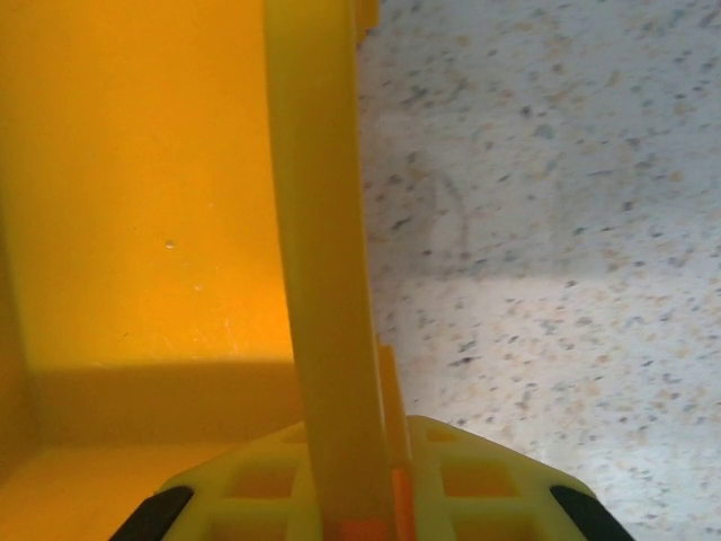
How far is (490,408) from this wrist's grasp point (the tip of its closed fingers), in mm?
59

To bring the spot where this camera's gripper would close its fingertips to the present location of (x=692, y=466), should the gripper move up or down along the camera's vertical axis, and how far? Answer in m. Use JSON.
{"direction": "down", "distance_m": 0.025}

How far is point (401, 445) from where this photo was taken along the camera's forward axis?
7.0 centimetres

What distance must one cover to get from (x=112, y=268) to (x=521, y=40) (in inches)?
5.19

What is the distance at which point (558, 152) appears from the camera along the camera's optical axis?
12.2 centimetres

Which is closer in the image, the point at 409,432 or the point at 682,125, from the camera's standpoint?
the point at 409,432

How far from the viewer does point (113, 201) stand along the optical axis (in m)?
0.125

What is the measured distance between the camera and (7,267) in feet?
0.420

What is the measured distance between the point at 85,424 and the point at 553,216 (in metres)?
0.156

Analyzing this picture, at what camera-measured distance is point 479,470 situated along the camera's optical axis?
0.227 feet

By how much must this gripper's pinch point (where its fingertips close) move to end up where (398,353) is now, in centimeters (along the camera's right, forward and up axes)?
(1.0, 4.2, 1.1)

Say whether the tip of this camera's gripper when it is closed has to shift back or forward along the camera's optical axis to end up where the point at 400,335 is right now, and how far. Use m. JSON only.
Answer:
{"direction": "forward", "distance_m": 0.041}

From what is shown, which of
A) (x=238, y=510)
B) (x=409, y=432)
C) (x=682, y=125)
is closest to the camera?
(x=238, y=510)

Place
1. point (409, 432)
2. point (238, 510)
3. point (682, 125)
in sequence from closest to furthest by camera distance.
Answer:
point (238, 510) < point (409, 432) < point (682, 125)

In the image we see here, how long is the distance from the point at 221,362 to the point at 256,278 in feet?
0.093

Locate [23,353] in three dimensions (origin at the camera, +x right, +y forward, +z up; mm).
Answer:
(-103, 132, -24)

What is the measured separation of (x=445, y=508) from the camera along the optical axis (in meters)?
0.058

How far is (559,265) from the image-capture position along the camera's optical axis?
12.8 centimetres

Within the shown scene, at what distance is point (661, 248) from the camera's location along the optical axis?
12.5 centimetres

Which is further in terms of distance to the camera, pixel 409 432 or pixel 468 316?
pixel 468 316

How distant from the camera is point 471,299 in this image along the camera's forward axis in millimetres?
131

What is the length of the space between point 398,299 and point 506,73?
0.069 metres

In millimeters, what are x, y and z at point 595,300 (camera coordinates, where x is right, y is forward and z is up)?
(69, 129, -7)

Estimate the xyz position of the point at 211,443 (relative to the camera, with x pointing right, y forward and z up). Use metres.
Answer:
(-0.047, 0.138, -0.053)

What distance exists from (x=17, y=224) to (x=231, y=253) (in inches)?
2.48

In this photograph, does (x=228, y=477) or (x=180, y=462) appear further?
(x=180, y=462)

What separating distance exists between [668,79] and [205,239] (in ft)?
0.441
